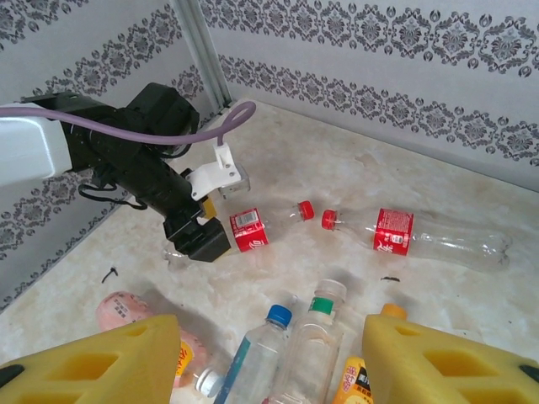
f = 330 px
where is the red label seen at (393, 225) relative to the camera? answer as x, y, z in centimeters, using x right, y down, z forward.

(16.8, 2.7, 44.8)

